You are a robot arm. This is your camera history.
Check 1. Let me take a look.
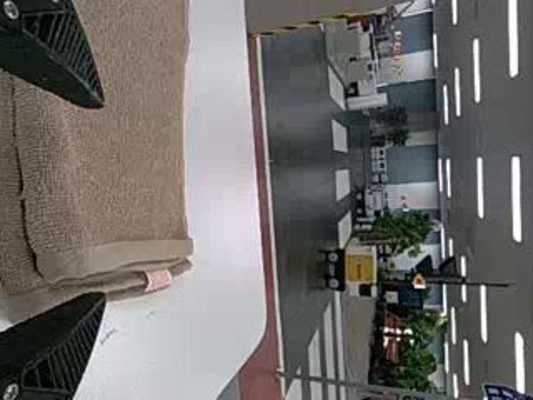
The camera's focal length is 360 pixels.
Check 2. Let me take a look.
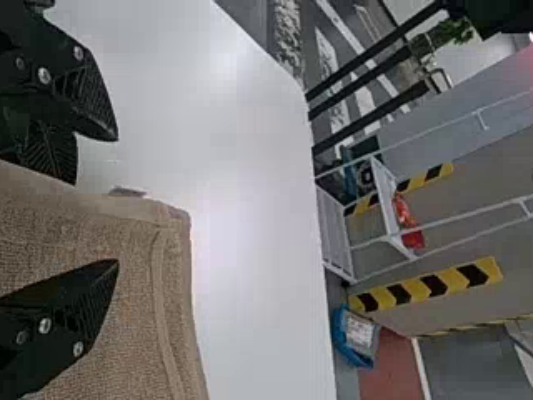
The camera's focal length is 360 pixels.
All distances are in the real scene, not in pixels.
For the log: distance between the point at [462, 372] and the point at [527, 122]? 228 centimetres
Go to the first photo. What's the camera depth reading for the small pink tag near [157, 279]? 28 centimetres
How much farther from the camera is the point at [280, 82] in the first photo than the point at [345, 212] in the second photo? 111 centimetres
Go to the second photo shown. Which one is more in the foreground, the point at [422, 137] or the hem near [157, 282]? the hem near [157, 282]
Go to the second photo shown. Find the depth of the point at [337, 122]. 337 centimetres
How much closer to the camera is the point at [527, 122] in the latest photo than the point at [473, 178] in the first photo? 631 centimetres
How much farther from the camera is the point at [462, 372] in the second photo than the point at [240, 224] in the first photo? 268 centimetres
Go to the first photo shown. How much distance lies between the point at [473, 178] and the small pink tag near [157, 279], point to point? 927 centimetres
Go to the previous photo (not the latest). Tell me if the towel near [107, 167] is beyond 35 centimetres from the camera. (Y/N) N
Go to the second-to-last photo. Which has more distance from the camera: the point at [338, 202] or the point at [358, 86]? the point at [358, 86]
